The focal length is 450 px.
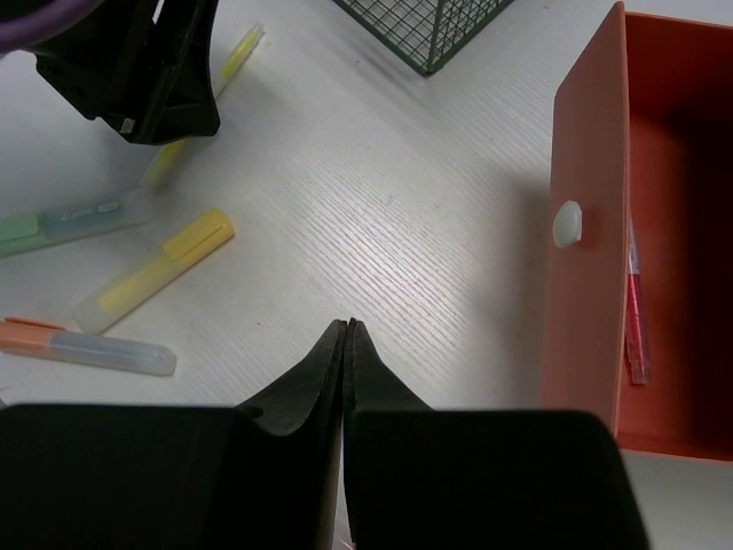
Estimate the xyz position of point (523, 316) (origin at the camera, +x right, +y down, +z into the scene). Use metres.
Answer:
(0.107, 0.024, 0.304)

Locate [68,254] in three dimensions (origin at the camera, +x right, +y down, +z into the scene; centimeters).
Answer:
(-20.7, -1.9, 30.8)

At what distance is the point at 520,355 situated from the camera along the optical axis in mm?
299

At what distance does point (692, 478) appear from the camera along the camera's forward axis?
28.5 centimetres

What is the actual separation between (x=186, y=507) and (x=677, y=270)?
0.874 ft

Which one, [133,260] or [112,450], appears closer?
[112,450]

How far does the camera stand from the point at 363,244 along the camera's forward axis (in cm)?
31.3

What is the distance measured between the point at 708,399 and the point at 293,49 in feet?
1.144

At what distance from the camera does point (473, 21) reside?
0.345 m

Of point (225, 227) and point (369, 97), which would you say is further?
point (369, 97)

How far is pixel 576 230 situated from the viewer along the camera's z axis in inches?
7.57

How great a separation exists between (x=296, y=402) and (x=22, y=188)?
0.344m

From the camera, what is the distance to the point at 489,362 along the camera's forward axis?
0.977 feet

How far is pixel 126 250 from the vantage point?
0.310m

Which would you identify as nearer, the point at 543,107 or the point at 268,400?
the point at 268,400

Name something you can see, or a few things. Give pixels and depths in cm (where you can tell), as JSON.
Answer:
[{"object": "green highlighter", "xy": [69, 219], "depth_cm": 30.1}, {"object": "red drawer", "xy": [584, 150], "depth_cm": 20.6}, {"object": "wire rack", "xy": [424, 23]}]

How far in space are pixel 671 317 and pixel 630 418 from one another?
0.056 metres

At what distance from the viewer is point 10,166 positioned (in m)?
0.321
